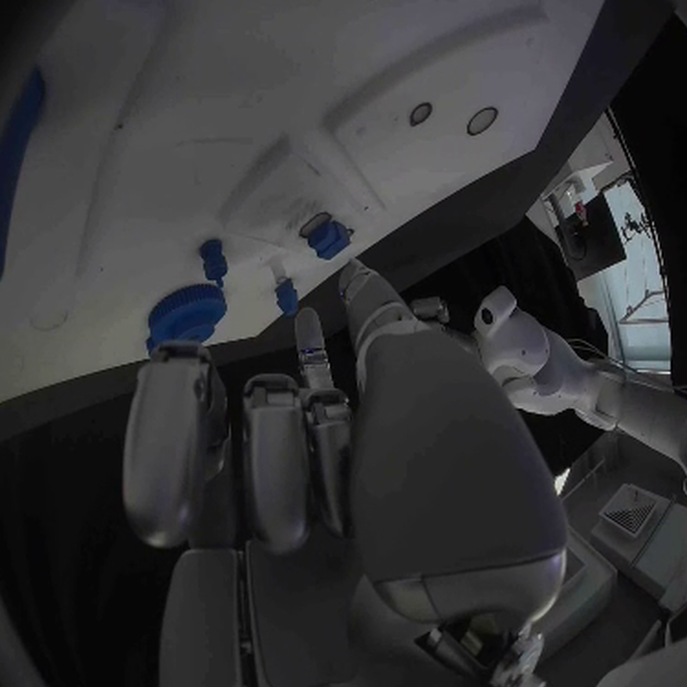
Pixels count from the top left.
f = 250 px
So how much further back is the spot at (295, 266) than the spot at (273, 253), then? Tell me briefly. Roughly 1.6 inches farther from the camera.
So how much further back is the spot at (576, 229) than the spot at (275, 143), then? Tell me briefly. Roughly 36.0 inches farther from the camera.
i need the depth for the spot at (228, 143)
Tell me briefly. About 3.1 inches.
What's the straight distance from the spot at (576, 229) over to the spot at (295, 266)? Tell me briefly. About 66.9 inches.
